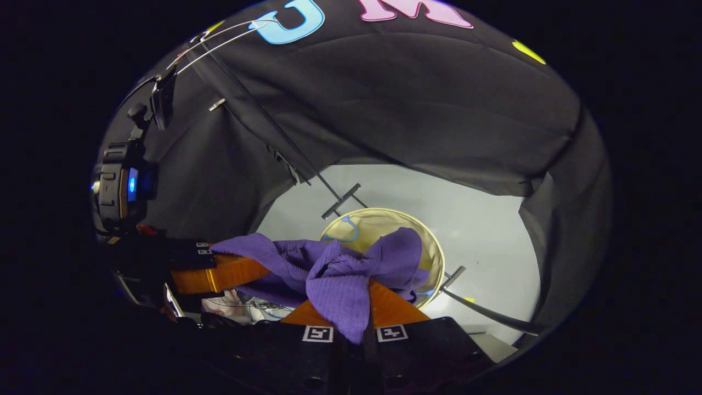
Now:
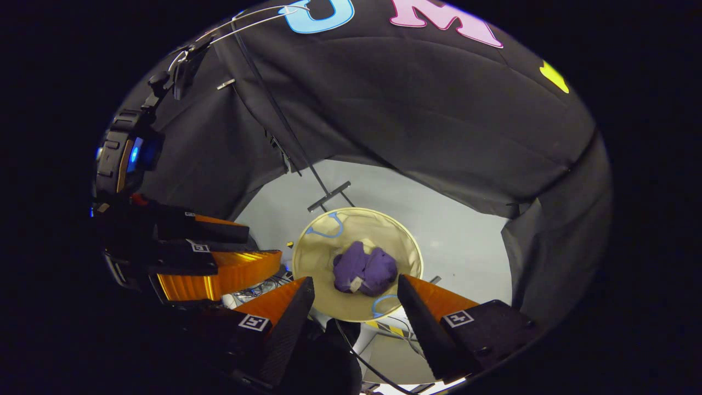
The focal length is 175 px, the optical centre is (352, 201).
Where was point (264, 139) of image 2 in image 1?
[266, 154]
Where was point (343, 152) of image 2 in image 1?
[347, 156]
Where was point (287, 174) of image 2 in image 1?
[296, 185]
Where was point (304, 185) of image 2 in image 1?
[315, 194]
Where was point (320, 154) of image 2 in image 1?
[325, 161]
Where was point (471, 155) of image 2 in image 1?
[473, 138]
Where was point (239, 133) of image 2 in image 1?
[241, 151]
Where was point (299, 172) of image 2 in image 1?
[308, 182]
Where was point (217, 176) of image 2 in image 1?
[227, 197]
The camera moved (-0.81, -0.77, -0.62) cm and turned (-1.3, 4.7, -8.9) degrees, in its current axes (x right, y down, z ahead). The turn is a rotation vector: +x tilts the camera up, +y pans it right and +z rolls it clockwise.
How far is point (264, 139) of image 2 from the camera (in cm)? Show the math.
Same point in image 1: (266, 154)
Lens distortion: too large to triangulate
Depth ~ 102.8 cm
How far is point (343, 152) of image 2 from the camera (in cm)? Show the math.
Same point in image 1: (347, 156)
Lens distortion: too large to triangulate
Depth ~ 109.3 cm
